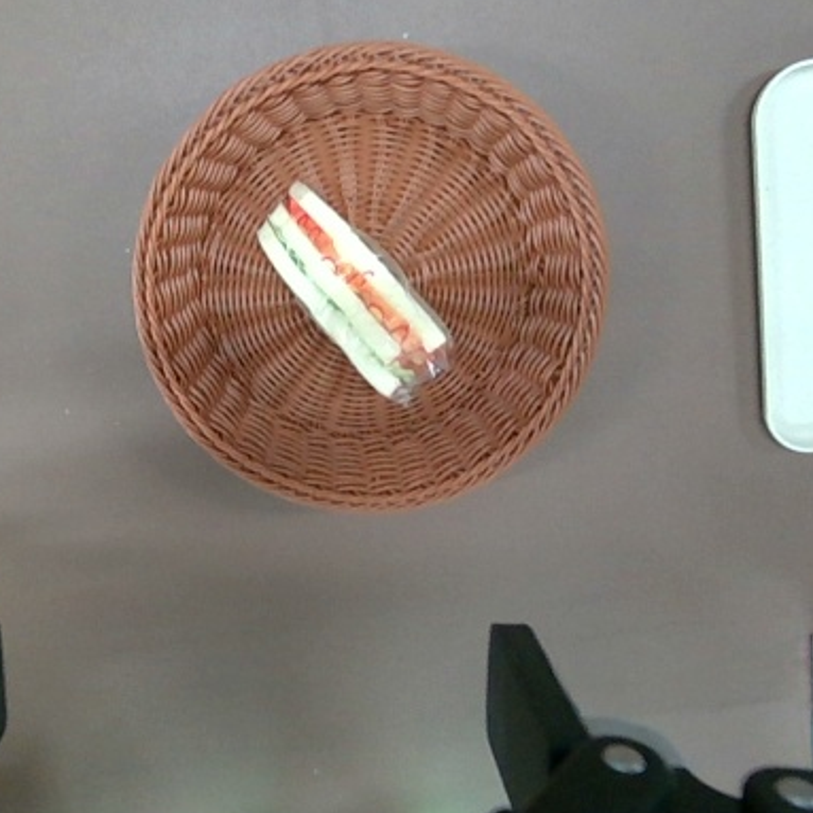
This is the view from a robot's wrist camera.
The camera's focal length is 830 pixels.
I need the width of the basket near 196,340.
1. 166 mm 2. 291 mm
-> 2
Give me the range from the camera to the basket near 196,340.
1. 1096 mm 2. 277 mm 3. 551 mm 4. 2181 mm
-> 3
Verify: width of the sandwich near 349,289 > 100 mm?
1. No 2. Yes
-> 1
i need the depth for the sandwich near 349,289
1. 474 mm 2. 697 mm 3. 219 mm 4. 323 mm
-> 1
